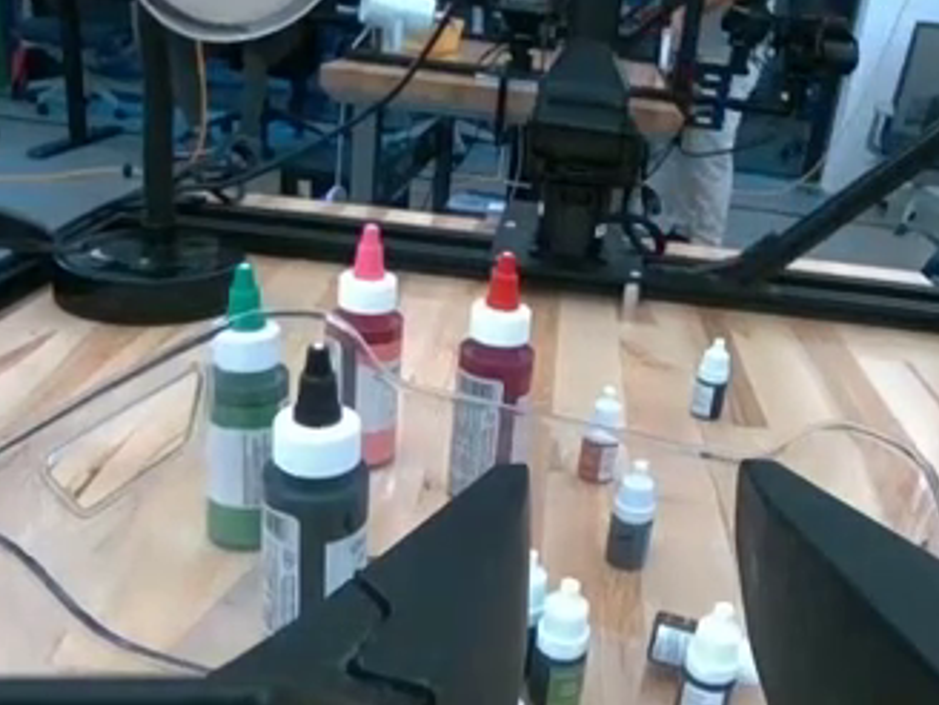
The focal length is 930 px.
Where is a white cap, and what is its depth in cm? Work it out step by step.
Location: (565, 608)
Opposite edges: (563, 580), (563, 657)
Apparent size = 657 − 580 = 77 px
True size ≈ 2.6 cm
Distance = focal length × true size ÷ apparent size = 930 × 2.6 ÷ 77 = 31.4 cm
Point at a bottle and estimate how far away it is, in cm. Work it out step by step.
Location: (316, 491)
Opposite edges: (264, 486), (367, 489)
Apparent size = √((367 − 264)² + (489 − 486)²) = 103 px
True size ≈ 2.9 cm
Distance = focal length × true size ÷ apparent size = 930 × 2.9 ÷ 103 = 26.2 cm
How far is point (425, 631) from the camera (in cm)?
6.6
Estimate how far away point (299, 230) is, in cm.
77.6
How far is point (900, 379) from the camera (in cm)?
68.0
